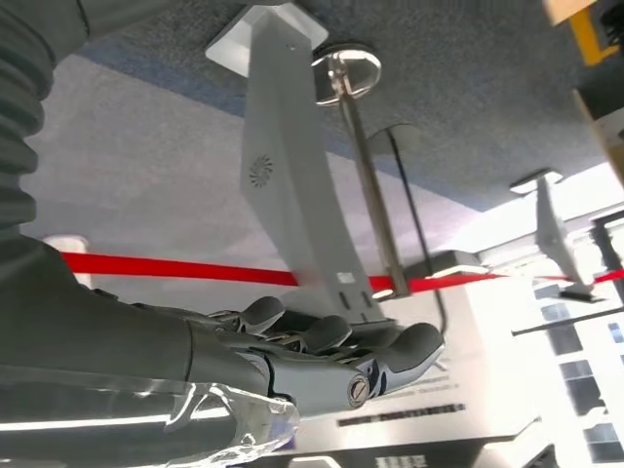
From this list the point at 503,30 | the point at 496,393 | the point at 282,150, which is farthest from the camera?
the point at 496,393

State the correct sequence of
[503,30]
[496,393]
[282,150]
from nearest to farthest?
[282,150] < [503,30] < [496,393]

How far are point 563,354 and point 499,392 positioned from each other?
3.743ft

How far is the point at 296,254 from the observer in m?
1.102

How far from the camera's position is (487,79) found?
192.9 centimetres

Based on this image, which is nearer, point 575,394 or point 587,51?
point 587,51

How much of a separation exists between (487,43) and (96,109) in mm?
1560

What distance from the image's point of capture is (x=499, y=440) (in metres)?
4.630

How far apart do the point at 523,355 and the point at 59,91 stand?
19.153ft

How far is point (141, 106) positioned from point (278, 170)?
798 millimetres

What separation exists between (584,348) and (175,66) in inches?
220.22

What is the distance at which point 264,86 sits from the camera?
1236 millimetres

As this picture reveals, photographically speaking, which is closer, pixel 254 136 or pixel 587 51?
pixel 254 136

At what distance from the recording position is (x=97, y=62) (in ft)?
4.551

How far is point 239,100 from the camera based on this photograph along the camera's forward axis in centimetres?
171.2

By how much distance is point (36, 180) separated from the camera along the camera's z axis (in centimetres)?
195.9

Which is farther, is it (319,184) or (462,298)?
(462,298)

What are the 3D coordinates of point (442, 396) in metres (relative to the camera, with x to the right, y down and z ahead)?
(1.599, 1.999, 5.110)

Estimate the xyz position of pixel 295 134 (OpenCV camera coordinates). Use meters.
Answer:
(-0.047, -0.289, 1.222)

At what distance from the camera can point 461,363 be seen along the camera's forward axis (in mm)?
5031

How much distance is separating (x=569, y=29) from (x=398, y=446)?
5.134 m

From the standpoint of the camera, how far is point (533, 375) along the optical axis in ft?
17.600

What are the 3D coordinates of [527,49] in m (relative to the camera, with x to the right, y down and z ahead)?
(0.917, -0.785, 1.772)
